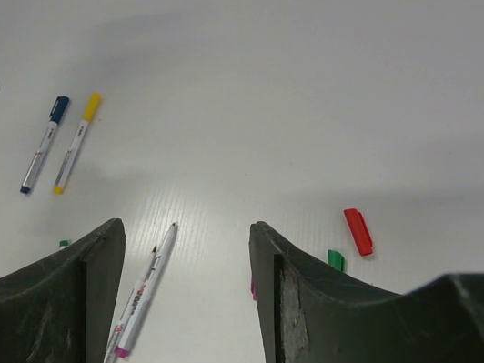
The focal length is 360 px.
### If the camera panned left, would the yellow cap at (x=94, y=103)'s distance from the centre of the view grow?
No

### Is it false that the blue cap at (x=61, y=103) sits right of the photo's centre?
Yes

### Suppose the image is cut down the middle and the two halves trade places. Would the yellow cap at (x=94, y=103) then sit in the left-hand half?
No

